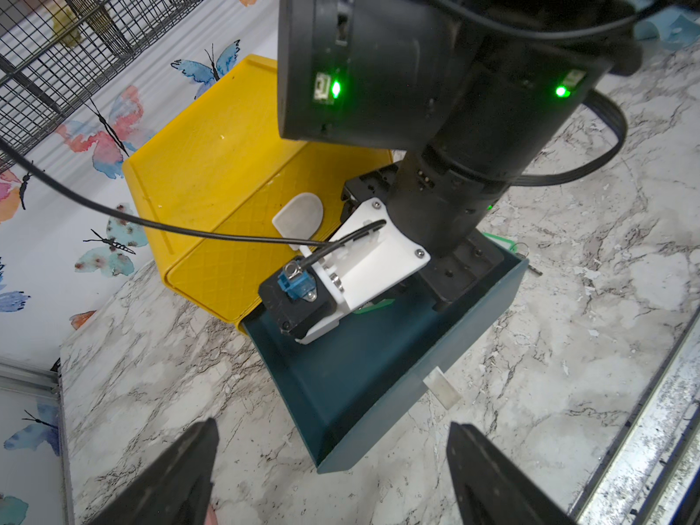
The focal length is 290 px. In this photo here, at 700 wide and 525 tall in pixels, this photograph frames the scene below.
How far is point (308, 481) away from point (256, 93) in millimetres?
352

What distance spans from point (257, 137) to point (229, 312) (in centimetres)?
12.7

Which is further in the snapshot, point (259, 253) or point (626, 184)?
point (626, 184)

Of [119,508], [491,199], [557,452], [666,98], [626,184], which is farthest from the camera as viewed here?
[666,98]

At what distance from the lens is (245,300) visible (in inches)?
8.75

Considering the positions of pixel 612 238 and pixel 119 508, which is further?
pixel 612 238

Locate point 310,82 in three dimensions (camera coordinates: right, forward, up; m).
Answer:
(-0.012, 0.086, 0.049)

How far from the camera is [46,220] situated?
18.24 inches

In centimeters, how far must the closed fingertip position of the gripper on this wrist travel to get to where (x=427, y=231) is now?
10.1

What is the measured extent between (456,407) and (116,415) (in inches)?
18.50

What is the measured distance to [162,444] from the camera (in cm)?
36.0

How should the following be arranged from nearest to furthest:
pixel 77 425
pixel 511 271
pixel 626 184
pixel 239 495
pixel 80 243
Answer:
pixel 511 271 → pixel 239 495 → pixel 626 184 → pixel 77 425 → pixel 80 243

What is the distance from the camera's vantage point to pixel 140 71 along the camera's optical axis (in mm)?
481

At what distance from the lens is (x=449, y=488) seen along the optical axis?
0.840 ft

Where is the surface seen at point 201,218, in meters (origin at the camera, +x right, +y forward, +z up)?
(-0.100, 0.191, 0.027)

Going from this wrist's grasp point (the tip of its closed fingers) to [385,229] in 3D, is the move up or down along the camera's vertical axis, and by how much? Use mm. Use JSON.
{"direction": "up", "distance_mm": 69}

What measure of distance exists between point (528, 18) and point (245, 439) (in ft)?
1.289

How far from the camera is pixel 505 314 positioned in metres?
0.313

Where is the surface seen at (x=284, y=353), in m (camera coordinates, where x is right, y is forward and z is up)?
(-0.061, 0.265, -0.079)

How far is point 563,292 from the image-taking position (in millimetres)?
307

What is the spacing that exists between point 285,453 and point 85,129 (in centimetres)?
56.3

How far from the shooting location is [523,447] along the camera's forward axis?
25.6cm

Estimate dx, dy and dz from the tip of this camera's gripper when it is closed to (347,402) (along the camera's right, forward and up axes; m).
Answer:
(0.004, 0.148, -0.057)

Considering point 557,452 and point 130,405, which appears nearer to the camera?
point 557,452

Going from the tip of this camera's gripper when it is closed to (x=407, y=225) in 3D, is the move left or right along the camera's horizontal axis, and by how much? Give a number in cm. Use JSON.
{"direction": "right", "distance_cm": 3.7}

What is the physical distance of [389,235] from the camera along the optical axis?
163 millimetres

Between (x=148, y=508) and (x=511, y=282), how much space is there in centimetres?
21.4
